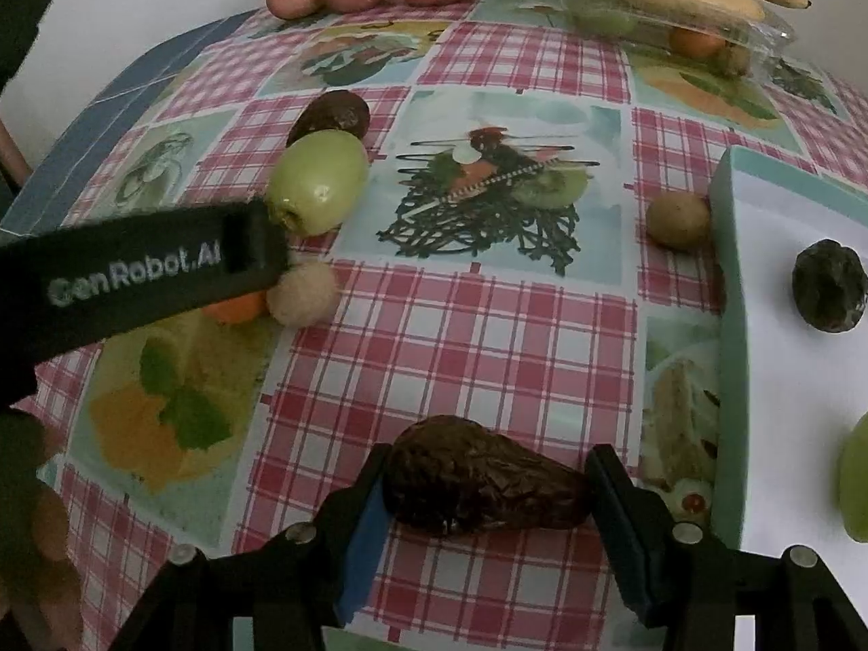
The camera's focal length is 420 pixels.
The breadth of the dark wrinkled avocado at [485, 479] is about 3 centimetres.
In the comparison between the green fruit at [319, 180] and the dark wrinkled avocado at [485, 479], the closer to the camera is the dark wrinkled avocado.
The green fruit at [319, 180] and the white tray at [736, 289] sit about 15 centimetres from each other.
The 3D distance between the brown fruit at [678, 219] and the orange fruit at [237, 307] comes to 17 centimetres.
